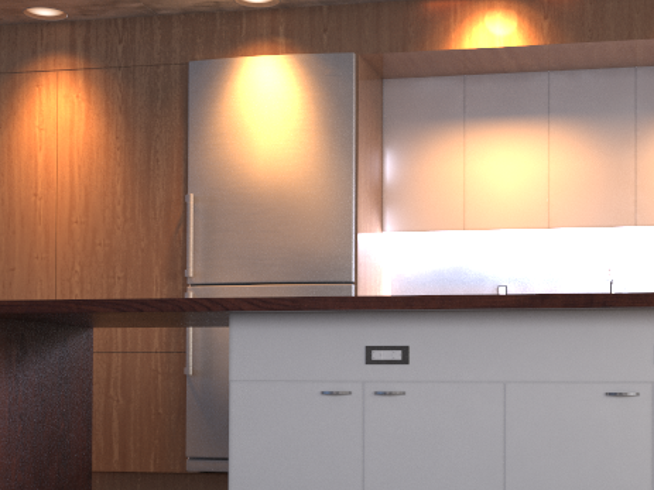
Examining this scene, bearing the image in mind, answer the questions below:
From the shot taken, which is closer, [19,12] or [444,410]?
[444,410]

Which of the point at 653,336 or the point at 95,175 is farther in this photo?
the point at 95,175

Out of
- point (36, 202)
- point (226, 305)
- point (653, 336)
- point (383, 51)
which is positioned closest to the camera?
point (653, 336)

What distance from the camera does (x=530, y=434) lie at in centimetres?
433

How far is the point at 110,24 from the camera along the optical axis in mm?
7330

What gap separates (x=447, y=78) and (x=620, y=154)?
3.61 ft

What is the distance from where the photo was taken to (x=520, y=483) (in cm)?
432

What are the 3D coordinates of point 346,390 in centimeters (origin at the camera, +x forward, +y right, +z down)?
(453, 7, 53)

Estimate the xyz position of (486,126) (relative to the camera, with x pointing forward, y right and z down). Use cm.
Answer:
(722, 92, -68)

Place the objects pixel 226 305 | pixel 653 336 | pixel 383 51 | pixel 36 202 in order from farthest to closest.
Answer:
pixel 36 202, pixel 383 51, pixel 226 305, pixel 653 336

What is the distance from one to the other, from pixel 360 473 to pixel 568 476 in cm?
75

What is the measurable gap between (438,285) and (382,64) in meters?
1.34

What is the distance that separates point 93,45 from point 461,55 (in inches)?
82.5

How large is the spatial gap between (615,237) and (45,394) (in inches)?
134

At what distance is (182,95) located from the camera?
7159 millimetres

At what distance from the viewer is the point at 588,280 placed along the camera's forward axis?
283 inches

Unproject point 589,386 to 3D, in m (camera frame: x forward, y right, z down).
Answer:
(4.29, 0.92, 0.49)

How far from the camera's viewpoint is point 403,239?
24.7 feet

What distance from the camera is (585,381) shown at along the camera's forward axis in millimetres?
4302

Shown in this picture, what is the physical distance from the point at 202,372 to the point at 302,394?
2400mm

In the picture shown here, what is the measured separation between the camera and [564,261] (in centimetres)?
724

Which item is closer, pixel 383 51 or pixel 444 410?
pixel 444 410

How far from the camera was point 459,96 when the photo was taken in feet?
23.9
